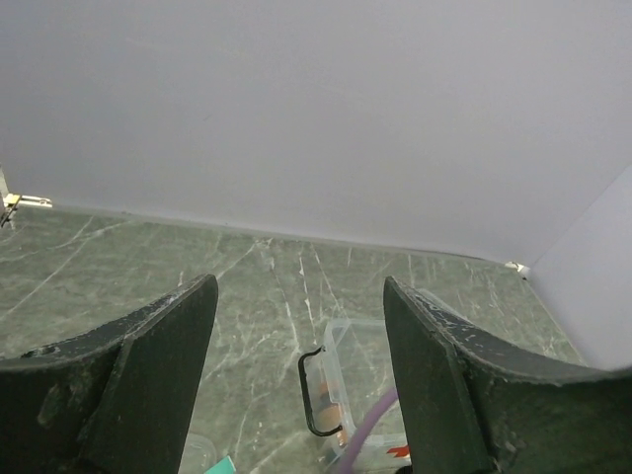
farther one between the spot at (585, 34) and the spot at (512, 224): The spot at (512, 224)
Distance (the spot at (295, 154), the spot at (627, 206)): 72 cm
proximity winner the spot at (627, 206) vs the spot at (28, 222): The spot at (28, 222)
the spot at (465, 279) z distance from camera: 90 cm
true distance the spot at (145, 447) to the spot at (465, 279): 89 cm
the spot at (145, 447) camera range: 9 cm
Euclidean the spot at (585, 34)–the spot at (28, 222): 97 cm
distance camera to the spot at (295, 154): 71 cm
